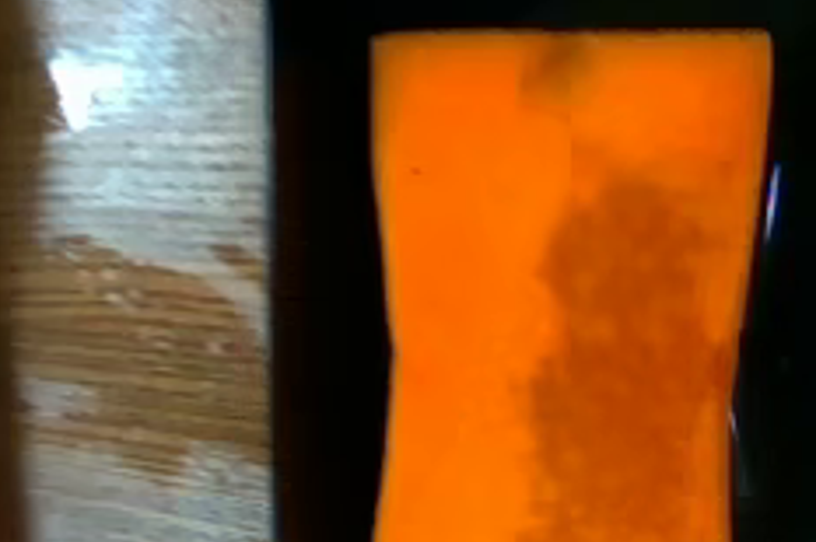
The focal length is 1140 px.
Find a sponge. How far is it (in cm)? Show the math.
Pixel: (576, 361)
Edges: (395, 361), (738, 363)
Size in the image = √((738 - 395)² + (363 - 361)²) = 343 px
Physical size ≈ 4.8 cm
Depth = focal length × physical size / size in the image = 1140 × 4.8 / 343 = 16.0 cm
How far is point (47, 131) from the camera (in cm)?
22.2
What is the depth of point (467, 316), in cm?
16.5
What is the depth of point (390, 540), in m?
0.174
